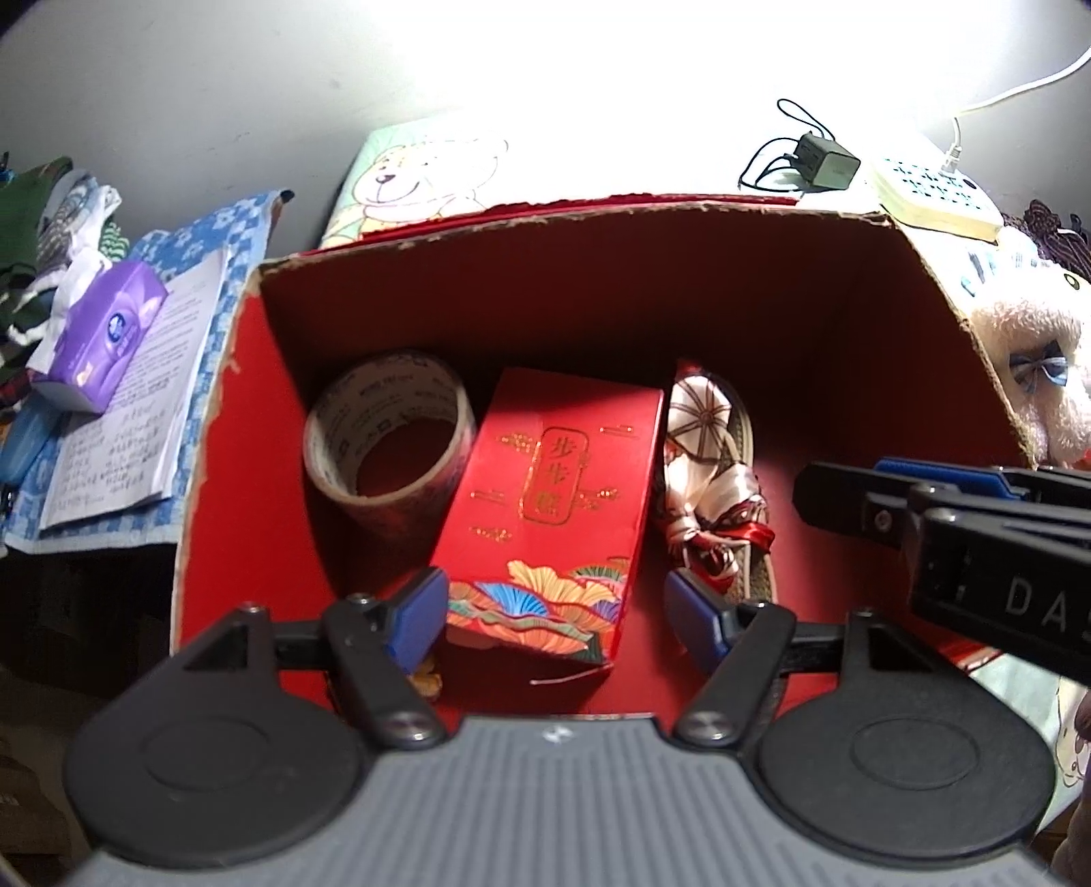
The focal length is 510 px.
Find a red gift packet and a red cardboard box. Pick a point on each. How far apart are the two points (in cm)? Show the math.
Red gift packet: at (543, 531), depth ≈ 20.8 cm
Red cardboard box: at (785, 300), depth ≈ 23.0 cm
Offset across the image ≈ 16.2 cm
Depth offset = 23.0 − 20.8 = 2.2 cm
Total distance = √(offset across the image² + depth offset²) = √(16.2² + 2.2²) = 16.3 cm
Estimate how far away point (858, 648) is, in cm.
7.6
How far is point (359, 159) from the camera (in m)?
0.45
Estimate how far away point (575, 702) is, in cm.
21.0
